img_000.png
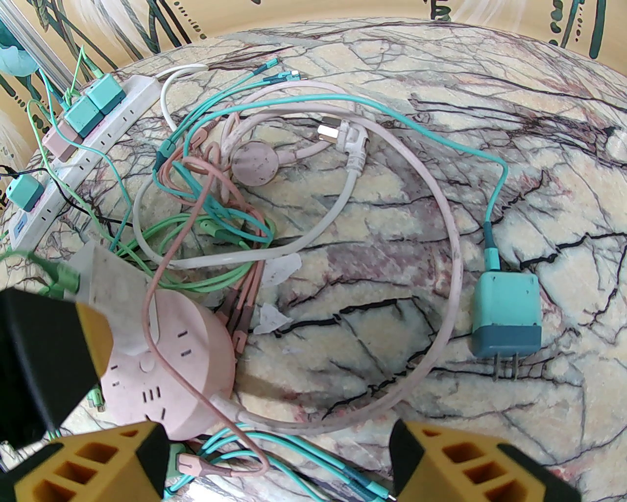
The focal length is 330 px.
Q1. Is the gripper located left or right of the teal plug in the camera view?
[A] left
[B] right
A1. A

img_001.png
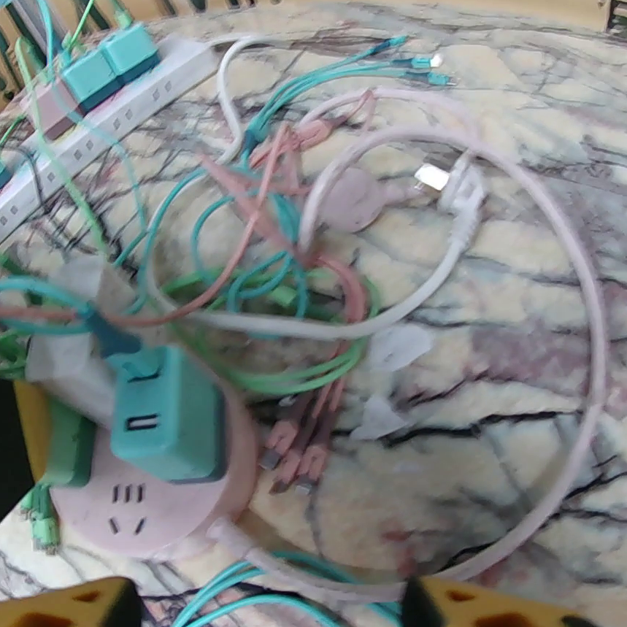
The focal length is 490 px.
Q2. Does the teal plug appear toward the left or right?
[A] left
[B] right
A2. A

